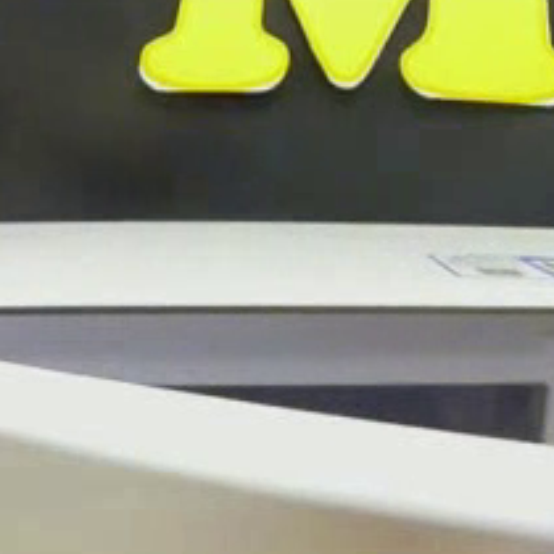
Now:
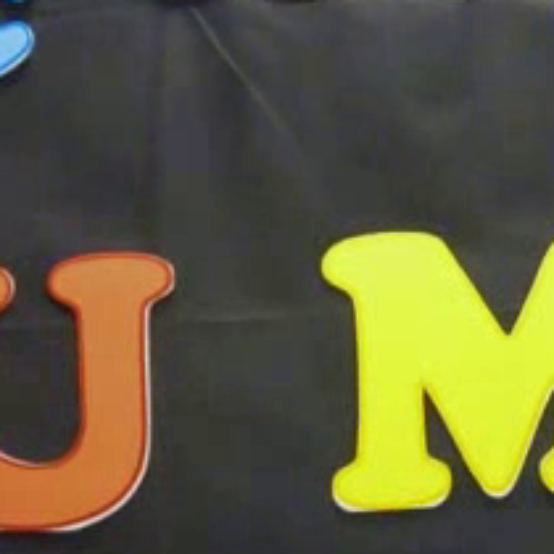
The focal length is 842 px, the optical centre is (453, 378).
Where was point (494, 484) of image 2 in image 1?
[342, 71]
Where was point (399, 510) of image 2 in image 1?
[220, 94]
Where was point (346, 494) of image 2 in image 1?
[156, 70]
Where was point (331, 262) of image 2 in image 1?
out of view
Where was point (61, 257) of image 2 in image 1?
out of view
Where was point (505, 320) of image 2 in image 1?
out of view
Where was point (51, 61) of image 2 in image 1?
out of view
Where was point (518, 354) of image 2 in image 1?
out of view
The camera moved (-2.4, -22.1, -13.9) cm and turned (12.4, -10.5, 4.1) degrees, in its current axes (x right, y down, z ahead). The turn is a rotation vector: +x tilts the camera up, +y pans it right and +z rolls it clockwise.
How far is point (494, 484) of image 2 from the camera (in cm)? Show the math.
In image 1: (342, 71)
Lens distortion: too large to triangulate
Depth ≈ 78.9 cm
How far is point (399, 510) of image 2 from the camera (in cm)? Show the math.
In image 1: (220, 94)
Lens distortion: too large to triangulate
Depth ≈ 77.8 cm
